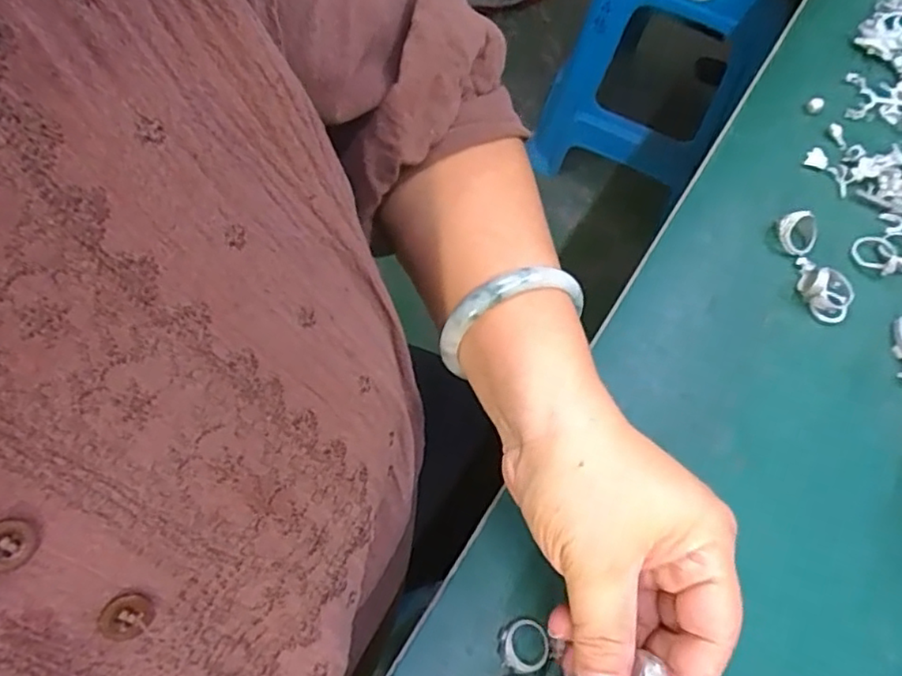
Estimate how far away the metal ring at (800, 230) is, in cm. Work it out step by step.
Opposite edges: (796, 210), (796, 257)
Real span ~ 2.8 cm
Apparent span = 257 - 210 = 47 px
Focal length ~ 620 px
Distance from the camera = focal length * real span / apparent span = 620 * 2.8 / 47 = 36.9 cm
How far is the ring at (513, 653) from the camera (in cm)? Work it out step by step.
Opposite edges: (523, 617), (523, 675)
Real span ~ 2.7 cm
Apparent span = 675 - 617 = 58 px
Distance from the camera = focal length * real span / apparent span = 620 * 2.7 / 58 = 28.9 cm
